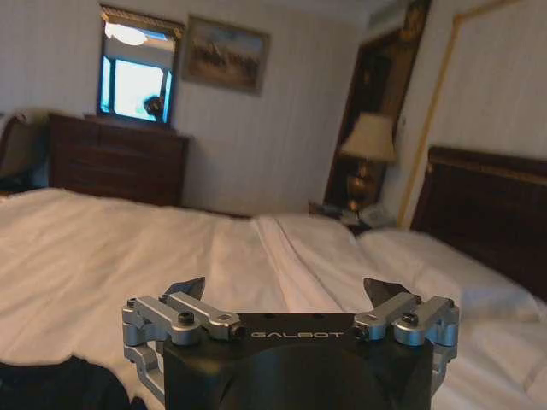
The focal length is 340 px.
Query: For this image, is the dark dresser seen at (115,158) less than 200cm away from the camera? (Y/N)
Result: N
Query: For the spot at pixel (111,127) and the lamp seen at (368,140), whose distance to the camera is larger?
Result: The spot at pixel (111,127)
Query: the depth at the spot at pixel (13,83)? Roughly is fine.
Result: 308cm
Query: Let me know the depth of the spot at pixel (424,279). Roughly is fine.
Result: 139cm
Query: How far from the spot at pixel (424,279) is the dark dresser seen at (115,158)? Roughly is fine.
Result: 264cm
